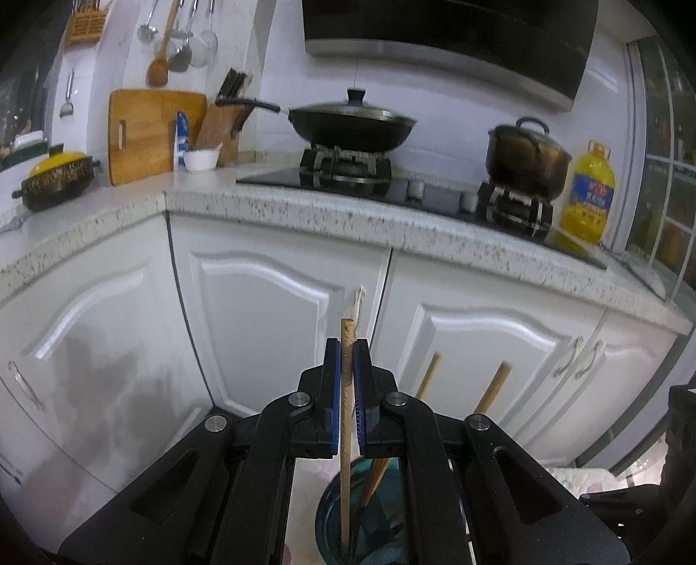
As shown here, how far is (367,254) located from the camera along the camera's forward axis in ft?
1.286

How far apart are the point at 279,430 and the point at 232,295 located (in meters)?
0.482

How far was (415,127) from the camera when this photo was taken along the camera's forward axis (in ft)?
2.487

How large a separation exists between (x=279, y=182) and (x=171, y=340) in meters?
0.448

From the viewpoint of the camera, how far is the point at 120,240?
13.53 inches

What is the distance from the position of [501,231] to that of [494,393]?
318 millimetres

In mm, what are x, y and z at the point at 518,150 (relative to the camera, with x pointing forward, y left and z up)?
(433, -374, 287)

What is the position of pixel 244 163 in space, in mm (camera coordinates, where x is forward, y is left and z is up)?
(848, 358, 433)

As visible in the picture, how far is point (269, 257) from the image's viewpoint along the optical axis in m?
0.439

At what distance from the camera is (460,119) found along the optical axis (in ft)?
2.315

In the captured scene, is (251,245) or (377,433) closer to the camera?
(377,433)

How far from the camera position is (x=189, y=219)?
0.441 metres

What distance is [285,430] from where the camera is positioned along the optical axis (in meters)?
0.068

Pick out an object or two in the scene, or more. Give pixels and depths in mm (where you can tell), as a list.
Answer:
- long light wooden chopstick [344,439]
- oil bottle [587,196]
- holder [331,521]
- speckled counter [349,218]: 352 mm

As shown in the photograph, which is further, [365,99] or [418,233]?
[365,99]

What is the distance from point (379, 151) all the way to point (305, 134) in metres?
0.177

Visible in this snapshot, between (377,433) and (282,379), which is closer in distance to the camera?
(377,433)

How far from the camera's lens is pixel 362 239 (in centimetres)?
36.2
